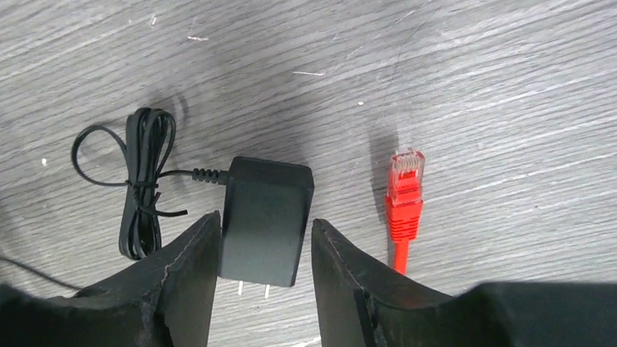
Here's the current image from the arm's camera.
The black power adapter seen at (269, 195) lies ahead of the gripper tips, along the gripper axis, by 0.7 centimetres.
Counting only the direction the gripper points, the red plug is ahead of the jaw tips by 1.3 centimetres.
Measured against the claw, the red plug lies right.
In the left-right direction, the black power adapter seen at (269, 195) is displaced from the claw by 0.3 centimetres right.
